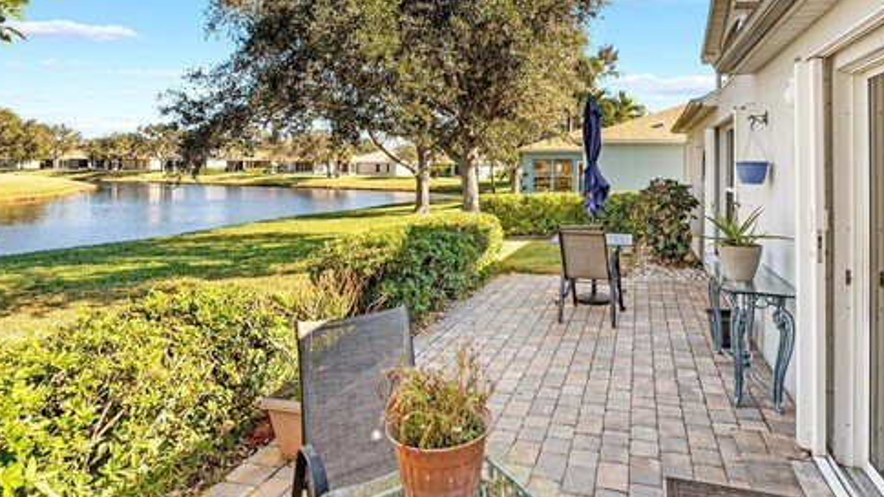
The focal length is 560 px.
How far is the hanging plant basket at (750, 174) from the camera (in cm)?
510.2
